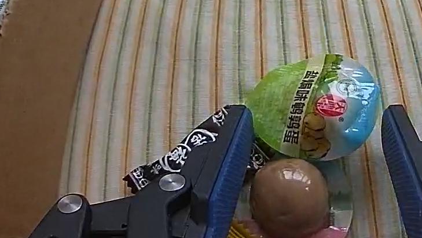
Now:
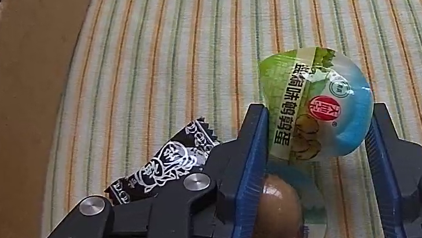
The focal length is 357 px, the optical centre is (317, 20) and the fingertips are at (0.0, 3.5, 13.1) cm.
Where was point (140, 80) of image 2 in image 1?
[162, 65]
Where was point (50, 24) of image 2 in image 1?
[69, 6]
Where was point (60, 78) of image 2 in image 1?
[77, 62]
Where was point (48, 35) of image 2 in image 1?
[67, 17]
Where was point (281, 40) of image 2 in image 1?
[306, 26]
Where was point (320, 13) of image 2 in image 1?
out of view
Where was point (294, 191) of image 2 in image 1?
[321, 176]
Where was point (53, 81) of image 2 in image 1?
[70, 65]
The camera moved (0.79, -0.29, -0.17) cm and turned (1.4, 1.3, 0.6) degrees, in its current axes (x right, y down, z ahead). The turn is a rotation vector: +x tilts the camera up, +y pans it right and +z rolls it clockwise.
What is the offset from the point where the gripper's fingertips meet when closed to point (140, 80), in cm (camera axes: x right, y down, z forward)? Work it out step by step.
Match in image 1: (162, 65)
Lens distortion: too large to triangulate
Estimated depth ≈ 13.9 cm
Right of the camera ≈ -7.6 cm
Down from the camera ≈ 2.6 cm
From the fingertips = (right, down, depth) - fingertips = (-7.6, 2.6, 13.9) - (0.0, 3.5, 13.1) = (-7.6, -0.9, 0.8) cm
Between the fingers? no
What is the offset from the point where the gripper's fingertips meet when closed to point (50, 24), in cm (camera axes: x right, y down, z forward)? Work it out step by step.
Match in image 1: (69, 6)
Lens distortion: too large to triangulate
Estimated depth ≈ 11.7 cm
Right of the camera ≈ -11.0 cm
Down from the camera ≈ 0.2 cm
From the fingertips = (right, down, depth) - fingertips = (-11.0, 0.2, 11.7) - (0.0, 3.5, 13.1) = (-11.0, -3.3, -1.4) cm
Between the fingers? no
